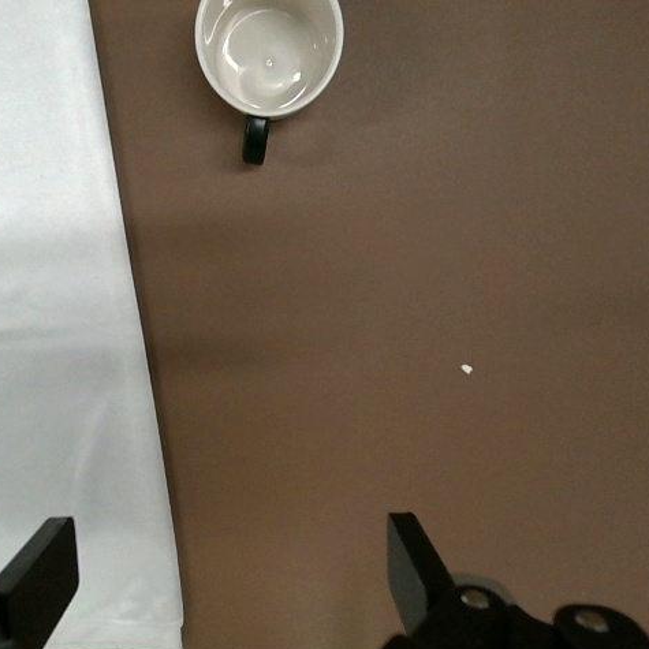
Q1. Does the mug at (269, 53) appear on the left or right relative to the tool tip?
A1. Right

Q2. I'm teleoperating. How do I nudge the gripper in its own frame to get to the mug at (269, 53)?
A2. Right 1.5 centimeters / up 24.8 centimeters / forward 28.5 centimeters

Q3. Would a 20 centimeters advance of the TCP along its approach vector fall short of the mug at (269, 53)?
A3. Yep

